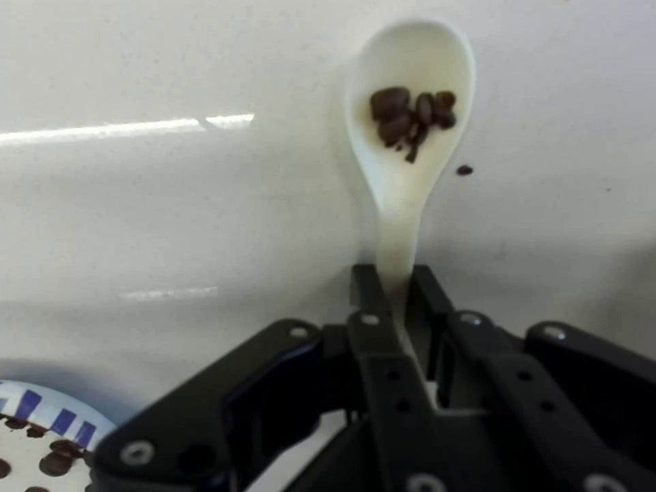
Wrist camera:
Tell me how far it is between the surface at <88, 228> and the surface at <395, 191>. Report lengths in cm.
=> 10.1
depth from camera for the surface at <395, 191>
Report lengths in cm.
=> 15.6
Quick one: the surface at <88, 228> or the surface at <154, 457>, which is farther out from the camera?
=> surface at <88, 228>
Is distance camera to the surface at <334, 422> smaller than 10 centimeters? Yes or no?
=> No
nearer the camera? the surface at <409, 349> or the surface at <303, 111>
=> surface at <303, 111>
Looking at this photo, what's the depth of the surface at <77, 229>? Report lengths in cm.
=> 16.2
